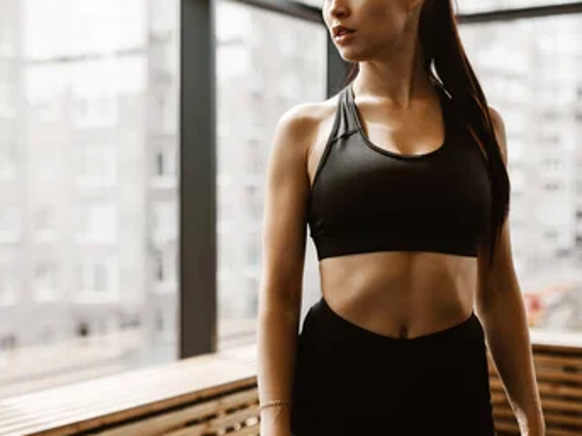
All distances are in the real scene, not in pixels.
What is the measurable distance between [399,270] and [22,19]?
2.28m

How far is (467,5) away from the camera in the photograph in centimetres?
535

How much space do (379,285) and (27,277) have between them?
84.1 inches

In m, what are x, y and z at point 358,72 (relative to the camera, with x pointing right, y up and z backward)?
(0.11, 0.24, -1.68)

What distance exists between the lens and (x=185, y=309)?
167 inches

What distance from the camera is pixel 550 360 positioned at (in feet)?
15.7

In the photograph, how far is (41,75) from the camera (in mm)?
3459

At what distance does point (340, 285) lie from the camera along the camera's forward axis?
5.09ft

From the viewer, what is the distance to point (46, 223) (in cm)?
348

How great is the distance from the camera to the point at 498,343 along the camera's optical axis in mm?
1674

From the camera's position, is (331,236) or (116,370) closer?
(331,236)

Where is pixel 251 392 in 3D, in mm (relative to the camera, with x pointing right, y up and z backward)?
(-146, -656, -3850)

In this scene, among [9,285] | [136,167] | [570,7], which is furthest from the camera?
[570,7]

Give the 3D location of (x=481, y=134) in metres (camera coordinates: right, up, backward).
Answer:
(0.29, 0.13, -1.62)

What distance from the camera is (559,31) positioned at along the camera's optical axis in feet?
17.0

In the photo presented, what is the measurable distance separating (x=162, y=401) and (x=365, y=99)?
6.45ft

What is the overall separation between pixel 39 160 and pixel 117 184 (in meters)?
0.45

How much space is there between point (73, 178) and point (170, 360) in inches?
38.9

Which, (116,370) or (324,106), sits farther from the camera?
(116,370)

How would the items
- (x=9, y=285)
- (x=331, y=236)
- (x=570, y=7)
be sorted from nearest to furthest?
1. (x=331, y=236)
2. (x=9, y=285)
3. (x=570, y=7)

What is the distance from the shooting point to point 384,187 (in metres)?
1.50

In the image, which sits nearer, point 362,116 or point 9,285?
point 362,116

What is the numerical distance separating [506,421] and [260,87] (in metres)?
1.95
